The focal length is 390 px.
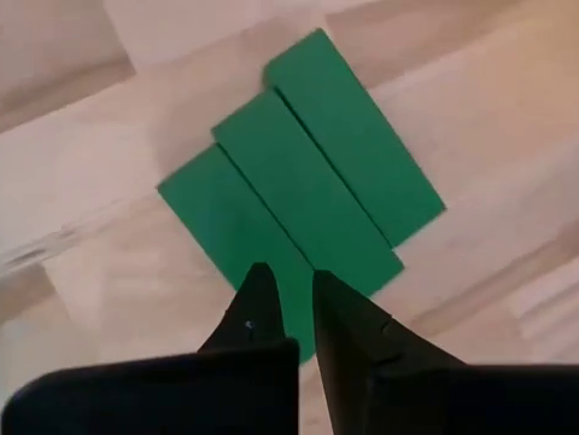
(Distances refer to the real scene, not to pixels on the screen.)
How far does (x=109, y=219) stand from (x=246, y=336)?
0.09 metres

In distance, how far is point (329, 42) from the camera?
133mm

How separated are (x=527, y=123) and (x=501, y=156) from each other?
18mm

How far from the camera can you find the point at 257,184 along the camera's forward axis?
0.13 m

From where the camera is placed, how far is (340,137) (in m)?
0.13

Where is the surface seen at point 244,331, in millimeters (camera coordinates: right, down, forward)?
(-8, 21, 73)

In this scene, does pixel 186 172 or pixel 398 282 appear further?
pixel 398 282

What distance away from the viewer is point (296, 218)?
13.3 centimetres

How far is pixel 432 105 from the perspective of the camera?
151 millimetres

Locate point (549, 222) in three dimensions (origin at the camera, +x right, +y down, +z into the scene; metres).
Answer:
(0.103, 0.002, 0.157)

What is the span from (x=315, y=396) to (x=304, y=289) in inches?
1.62

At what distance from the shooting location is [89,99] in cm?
13.3

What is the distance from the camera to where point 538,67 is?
15.7 centimetres

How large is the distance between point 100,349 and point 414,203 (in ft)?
0.39

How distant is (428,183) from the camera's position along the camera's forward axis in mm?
141

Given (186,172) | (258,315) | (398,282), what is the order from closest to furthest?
(258,315)
(186,172)
(398,282)

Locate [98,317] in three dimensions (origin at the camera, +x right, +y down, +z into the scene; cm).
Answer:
(-6.5, 3.4, 13.2)

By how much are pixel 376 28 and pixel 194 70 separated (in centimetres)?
7.0

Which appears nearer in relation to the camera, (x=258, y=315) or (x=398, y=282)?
(x=258, y=315)

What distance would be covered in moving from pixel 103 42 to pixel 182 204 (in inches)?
2.51

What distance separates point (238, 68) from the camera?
140 millimetres

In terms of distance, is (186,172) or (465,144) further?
(465,144)

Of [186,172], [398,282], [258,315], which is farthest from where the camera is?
[398,282]
